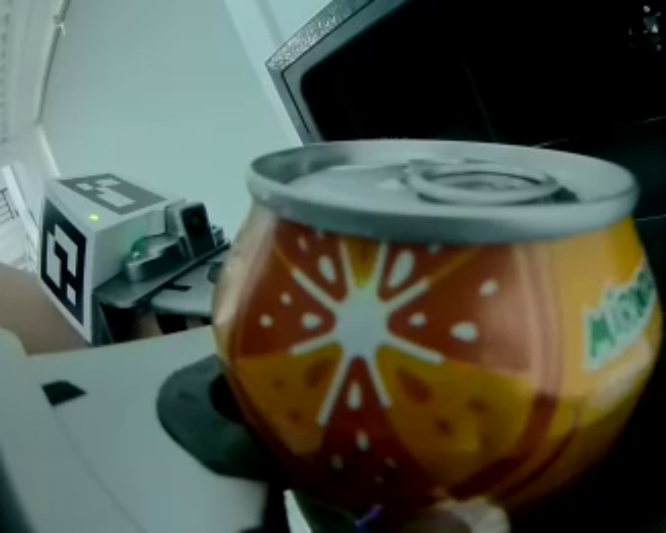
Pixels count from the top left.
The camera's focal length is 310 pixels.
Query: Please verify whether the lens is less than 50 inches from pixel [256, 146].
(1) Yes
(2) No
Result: 1
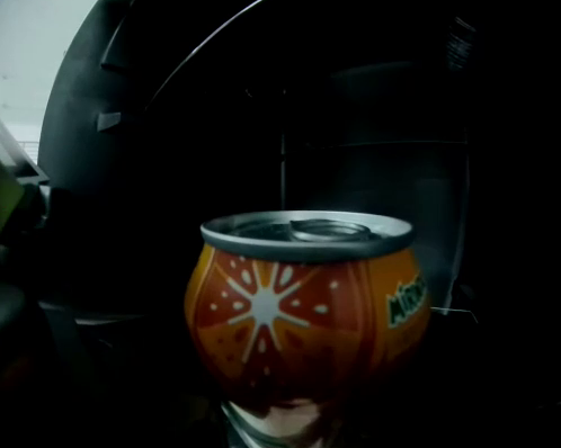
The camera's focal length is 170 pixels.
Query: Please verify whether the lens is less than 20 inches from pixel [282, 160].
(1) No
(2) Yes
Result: 2
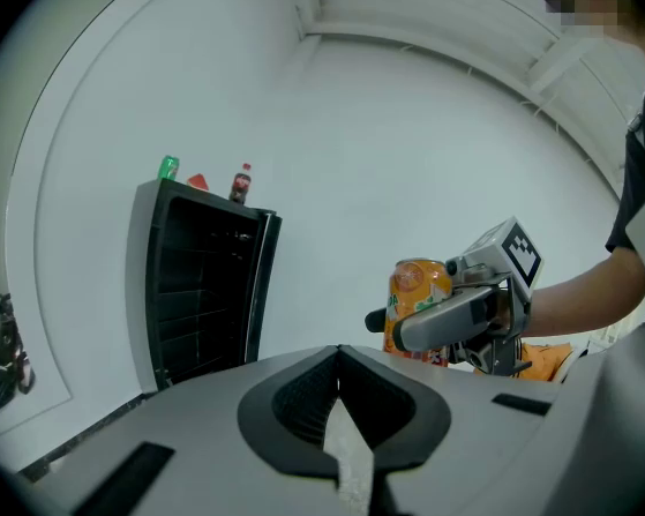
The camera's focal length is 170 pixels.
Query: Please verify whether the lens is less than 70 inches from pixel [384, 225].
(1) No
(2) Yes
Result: 2
